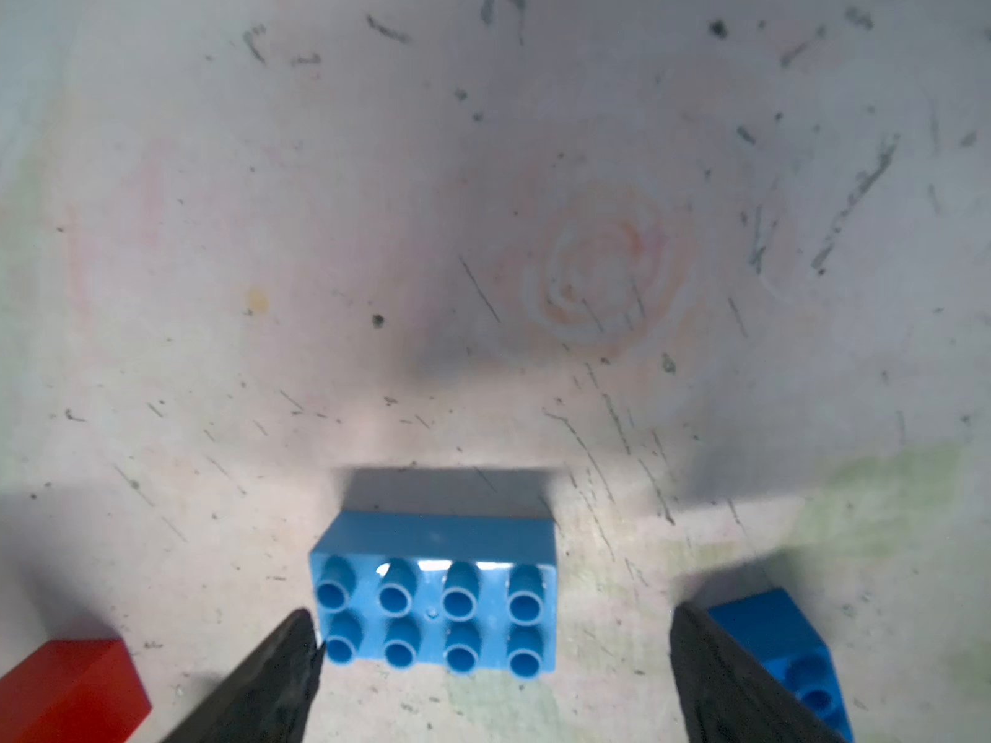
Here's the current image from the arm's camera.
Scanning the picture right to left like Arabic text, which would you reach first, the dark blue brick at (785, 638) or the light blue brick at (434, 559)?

the dark blue brick

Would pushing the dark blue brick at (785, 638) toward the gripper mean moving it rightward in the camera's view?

no

